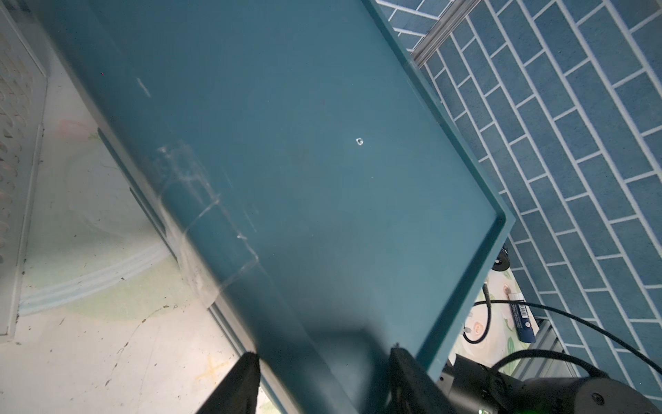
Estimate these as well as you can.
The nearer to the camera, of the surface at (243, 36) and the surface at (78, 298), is the surface at (243, 36).
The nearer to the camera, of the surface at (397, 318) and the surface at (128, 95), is the surface at (128, 95).
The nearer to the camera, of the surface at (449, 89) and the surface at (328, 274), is the surface at (328, 274).
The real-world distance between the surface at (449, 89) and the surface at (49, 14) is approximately 74 centimetres.
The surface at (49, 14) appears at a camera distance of 7 centimetres.
